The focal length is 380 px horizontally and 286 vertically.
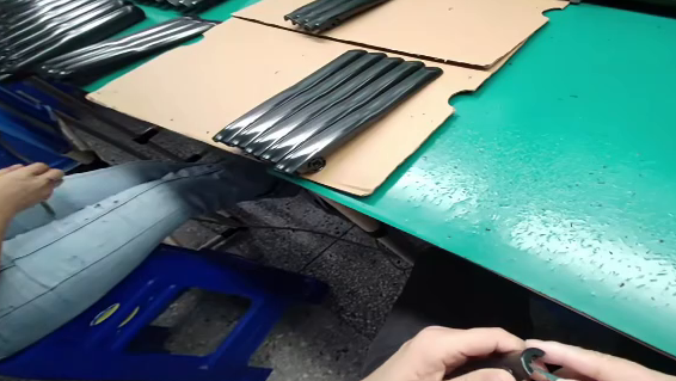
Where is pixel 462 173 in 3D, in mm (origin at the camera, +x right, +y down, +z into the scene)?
(114, -21, 348)

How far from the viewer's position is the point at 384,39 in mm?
529

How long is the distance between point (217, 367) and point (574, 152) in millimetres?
1170

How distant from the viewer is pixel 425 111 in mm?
409

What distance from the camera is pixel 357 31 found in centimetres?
56.7

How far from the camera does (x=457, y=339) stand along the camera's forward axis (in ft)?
0.735

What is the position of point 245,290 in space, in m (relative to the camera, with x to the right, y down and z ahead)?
(-0.222, 0.353, 1.180)

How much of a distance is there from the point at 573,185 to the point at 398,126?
0.666 ft

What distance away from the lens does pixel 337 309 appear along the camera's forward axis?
4.244 feet

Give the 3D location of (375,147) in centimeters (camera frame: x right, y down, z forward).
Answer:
(3.8, -5.8, 40.4)

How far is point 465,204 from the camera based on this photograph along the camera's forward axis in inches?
12.81

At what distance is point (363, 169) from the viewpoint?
388 mm

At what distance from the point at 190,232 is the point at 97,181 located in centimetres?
86.4

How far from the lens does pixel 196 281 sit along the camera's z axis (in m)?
1.084

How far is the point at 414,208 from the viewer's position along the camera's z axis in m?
0.347

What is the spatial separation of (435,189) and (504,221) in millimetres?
79

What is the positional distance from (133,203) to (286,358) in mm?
822
